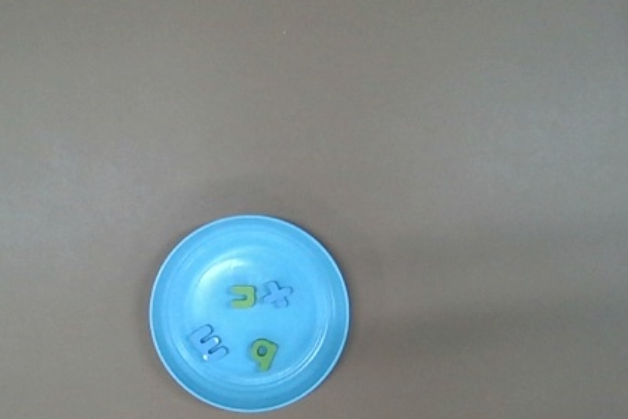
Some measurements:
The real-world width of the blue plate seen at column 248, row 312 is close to 7.8 inches.
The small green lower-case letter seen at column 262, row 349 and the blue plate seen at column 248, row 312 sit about 1.6 inches from each other.
